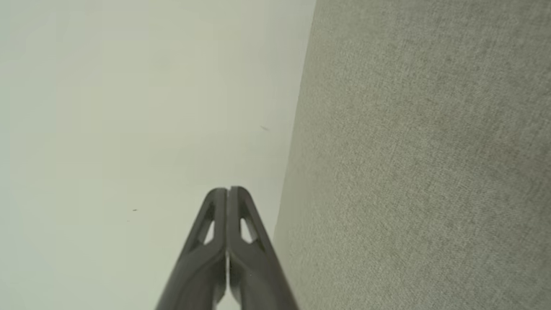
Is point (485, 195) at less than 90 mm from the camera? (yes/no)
no

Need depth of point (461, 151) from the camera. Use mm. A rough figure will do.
approximately 194 mm

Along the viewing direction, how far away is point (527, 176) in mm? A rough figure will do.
approximately 158 mm

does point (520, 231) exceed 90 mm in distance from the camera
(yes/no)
yes

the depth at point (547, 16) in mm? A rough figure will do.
approximately 159 mm

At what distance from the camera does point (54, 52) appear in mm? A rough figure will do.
approximately 417 mm

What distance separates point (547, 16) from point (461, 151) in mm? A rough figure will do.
approximately 67 mm

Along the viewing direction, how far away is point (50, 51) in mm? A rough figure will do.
approximately 415 mm

